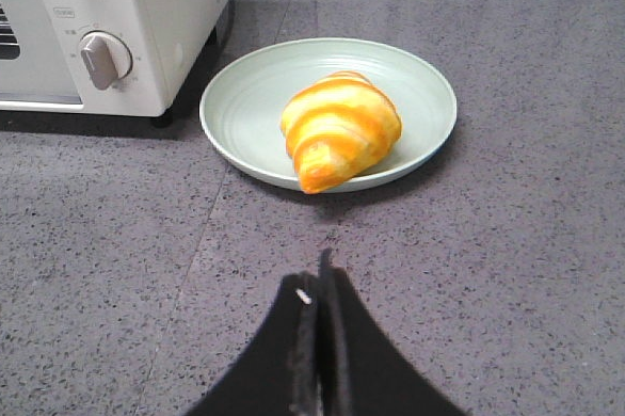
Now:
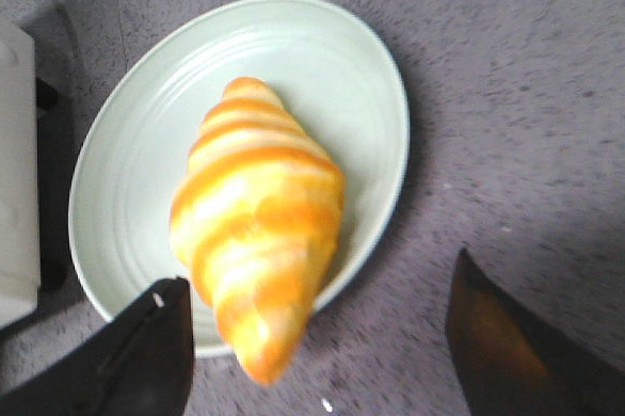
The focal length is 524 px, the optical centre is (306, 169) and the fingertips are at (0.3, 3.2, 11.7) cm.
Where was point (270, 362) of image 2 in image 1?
[320, 177]
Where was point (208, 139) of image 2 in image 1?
[335, 76]
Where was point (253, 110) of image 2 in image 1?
[366, 81]
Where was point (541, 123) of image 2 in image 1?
[523, 179]
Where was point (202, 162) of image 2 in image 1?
[330, 79]
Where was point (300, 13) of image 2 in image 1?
[410, 66]
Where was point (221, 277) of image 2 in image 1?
[316, 127]
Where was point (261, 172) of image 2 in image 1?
[367, 93]
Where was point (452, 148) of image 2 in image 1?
[464, 169]
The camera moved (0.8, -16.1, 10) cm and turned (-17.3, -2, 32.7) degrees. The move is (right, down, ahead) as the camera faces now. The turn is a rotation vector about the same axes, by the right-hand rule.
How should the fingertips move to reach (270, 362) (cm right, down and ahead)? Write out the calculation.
In image 1: (320, 177)
Lens distortion: small
Without the rotation = (320, 177) rotated by (17.3, 2, -32.7) degrees = (295, 9)
Parallax in y = 9 - 362 = -353 px
Pixels from centre = 9 - 169 = -160 px
Depth = (focal length × move down - pixels from centre × move ahead) / parallax = (524 × (-16.1) - (-160) × 10) / (-353) = (-8436.4 - (-1600)) / (-353) = -6836.4 / (-353) = 19.4 cm
Right of the camera = (x - centre x) × depth / focal length = (270 - 306) × 19.4 / 524 = -1.3 cm
Down from the camera = (y - centre y) × depth / focal length = (362 - 169) × 19.4 / 524 = 7.1 cm
From the fingertips = (right, down, depth) - fingertips = (-1.3, 7.1, 19.4) - (0.3, 3.2, 11.7) = (-1.6, 3.9, 7.7) cm
If I closed now, would that point be between the fingertips? no
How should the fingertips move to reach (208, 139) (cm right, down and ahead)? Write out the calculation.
In image 1: (335, 76)
Lens distortion: small
Without the rotation = (335, 76) rotated by (17.3, 2, -32.7) degrees = (248, -100)
Parallax in y = -100 - 139 = -239 px
Pixels from centre = -100 - 169 = -269 px
Depth = (focal length × move down - pixels from centre × move ahead) / parallax = (524 × (-16.1) - (-269) × 10) / (-239) = (-8436.4 - (-2690)) / (-239) = -5746.4 / (-239) = 24.0 cm
Right of the camera = (x - centre x) × depth / focal length = (208 - 306) × 24.0 / 524 = -4.5 cm
Down from the camera = (y - centre y) × depth / focal length = (139 - 169) × 24.0 / 524 = -1.4 cm
From the fingertips = (right, down, depth) - fingertips = (-4.5, -1.4, 24.0) - (0.3, 3.2, 11.7) = (-4.8, -4.6, 12.3) cm
If I closed now, would that point be between the fingertips? no
